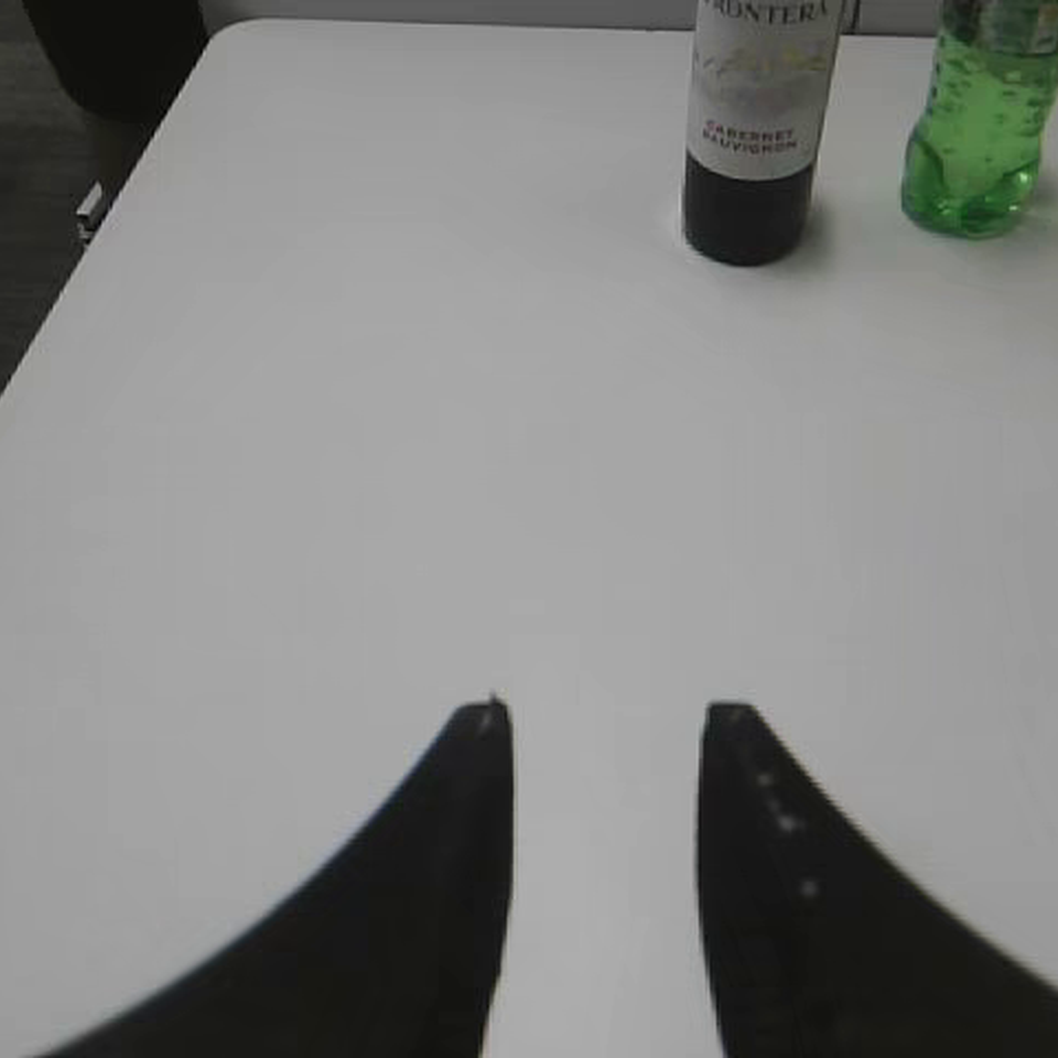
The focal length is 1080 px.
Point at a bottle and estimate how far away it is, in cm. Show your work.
Location: (1003, 49)
Opposite edges: (930, 94), (1045, 123)
Apparent size = sqrt((1045 - 930)^2 + (123 - 94)^2) = 119 px
Physical size ≈ 5.5 cm
Distance = focal length * physical size / apparent size = 1080 * 5.5 / 119 = 49.9 cm
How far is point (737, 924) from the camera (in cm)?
9.6
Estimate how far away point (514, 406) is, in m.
0.489
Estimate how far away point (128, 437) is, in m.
0.485
